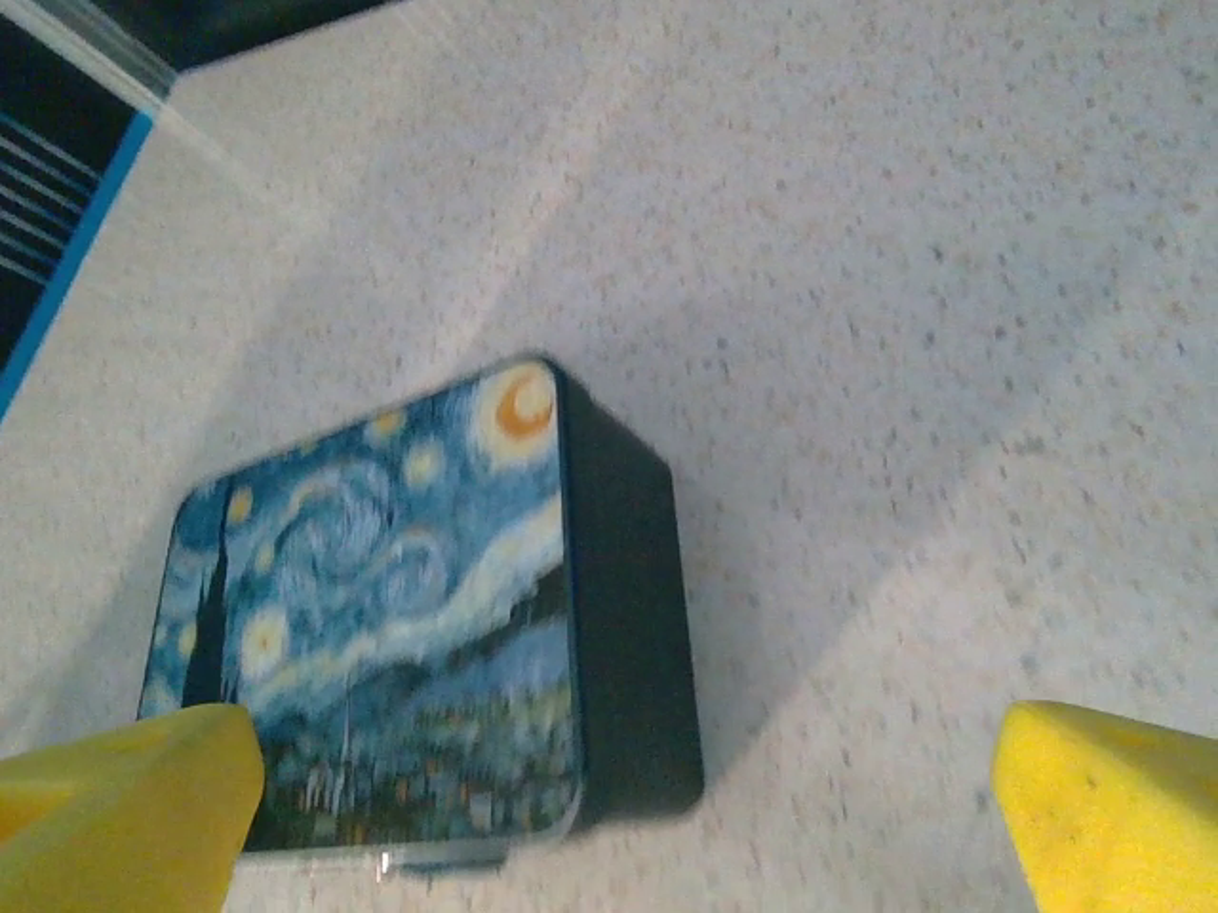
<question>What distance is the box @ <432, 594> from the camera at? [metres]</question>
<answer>0.202 meters.</answer>
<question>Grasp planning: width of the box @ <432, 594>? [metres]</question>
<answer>0.187 meters.</answer>
